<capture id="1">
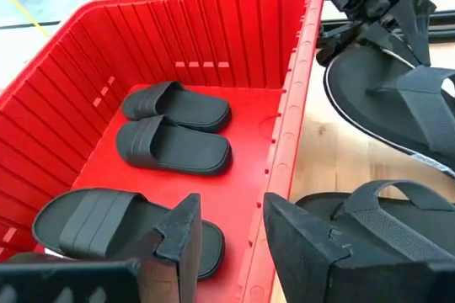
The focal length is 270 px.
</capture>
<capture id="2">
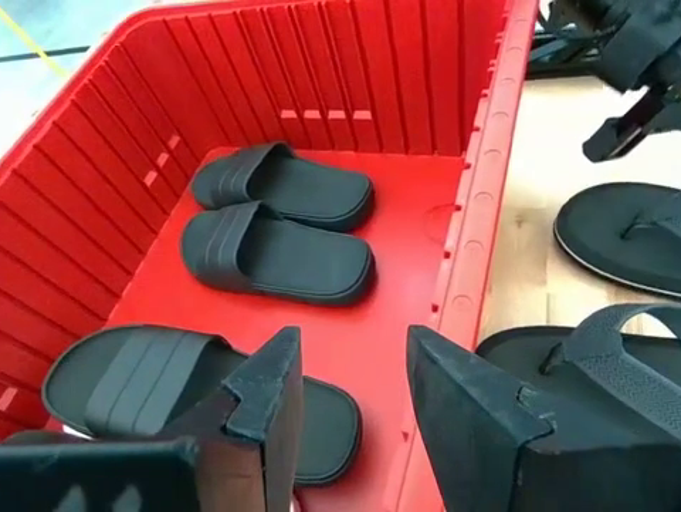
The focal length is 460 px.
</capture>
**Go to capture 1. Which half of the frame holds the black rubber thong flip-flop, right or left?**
Right.

